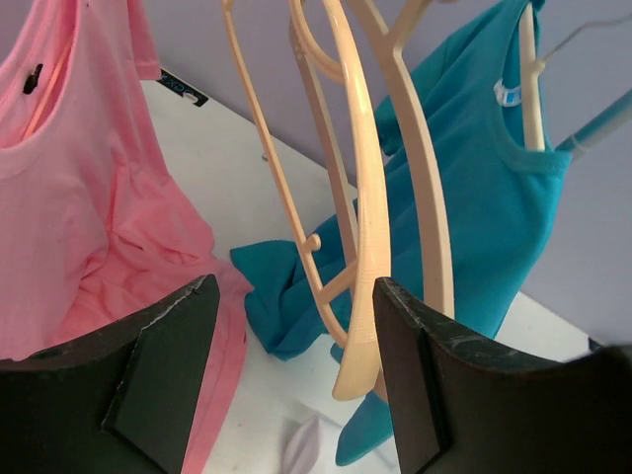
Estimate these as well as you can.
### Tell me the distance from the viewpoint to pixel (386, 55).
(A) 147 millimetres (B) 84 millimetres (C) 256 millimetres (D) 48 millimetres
C

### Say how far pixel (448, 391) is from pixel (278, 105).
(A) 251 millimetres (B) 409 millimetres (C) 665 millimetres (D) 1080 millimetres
C

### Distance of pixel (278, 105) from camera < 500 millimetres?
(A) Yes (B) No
B

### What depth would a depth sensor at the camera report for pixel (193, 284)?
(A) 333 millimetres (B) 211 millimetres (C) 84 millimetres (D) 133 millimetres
D

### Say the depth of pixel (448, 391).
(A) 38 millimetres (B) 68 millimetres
B

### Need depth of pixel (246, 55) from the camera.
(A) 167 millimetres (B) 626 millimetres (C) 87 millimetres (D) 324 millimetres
B

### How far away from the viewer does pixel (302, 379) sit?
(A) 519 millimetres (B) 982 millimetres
A

